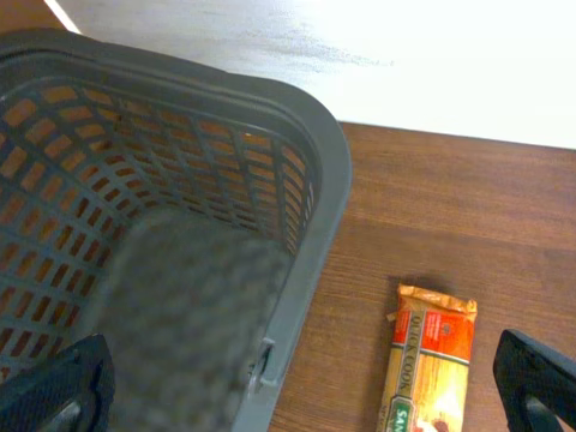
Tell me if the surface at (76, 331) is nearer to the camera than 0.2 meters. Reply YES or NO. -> NO
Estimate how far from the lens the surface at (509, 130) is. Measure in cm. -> 52.0 centimeters
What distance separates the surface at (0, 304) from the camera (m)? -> 0.354 meters
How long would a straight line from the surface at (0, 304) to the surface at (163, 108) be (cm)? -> 23.3 centimeters
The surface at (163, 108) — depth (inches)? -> 11.7 inches
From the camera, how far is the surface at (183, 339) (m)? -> 0.445 meters
